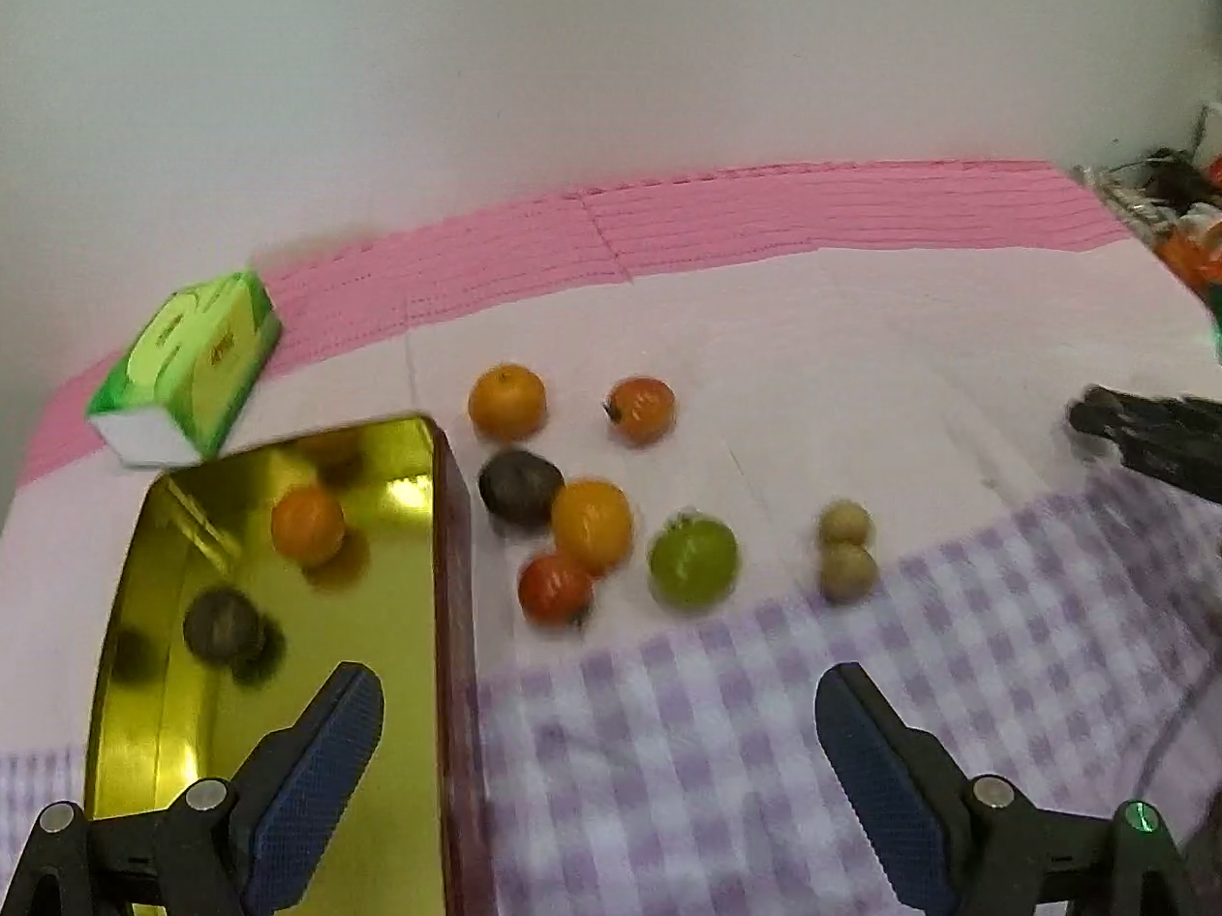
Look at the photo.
Sorting the image centre and the dark fruit seen at (223, 625) by x ascending, which comes first, the object or the centre?
a. the object
b. the centre
Answer:
a
Which would be harder to squeeze onto a nearly full shelf, the green tomato seen at (692, 560) or the green tissue box seen at (187, 366)?
a. the green tissue box
b. the green tomato
Answer:
a
If the two objects switched spots, which would shift left in the camera's view, the green tomato seen at (692, 560) or the dark fruit seen at (223, 625)?
a. the dark fruit
b. the green tomato
Answer:
b
If a vertical line is drawn on the image halfway between the green tomato seen at (692, 560) and the orange fruit seen at (308, 523), is the green tomato seen at (692, 560) to its right or left?
a. right
b. left
Answer:
a
